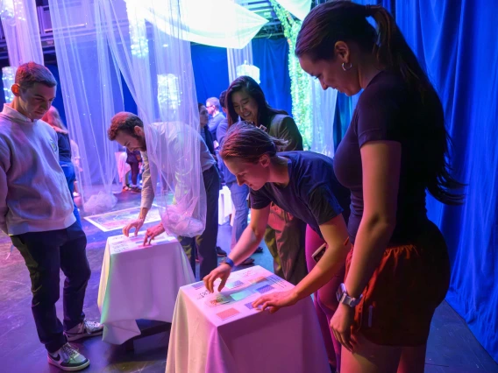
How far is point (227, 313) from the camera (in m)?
1.065
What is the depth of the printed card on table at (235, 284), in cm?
129.5
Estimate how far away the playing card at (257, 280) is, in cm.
131.3
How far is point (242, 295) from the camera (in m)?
1.201
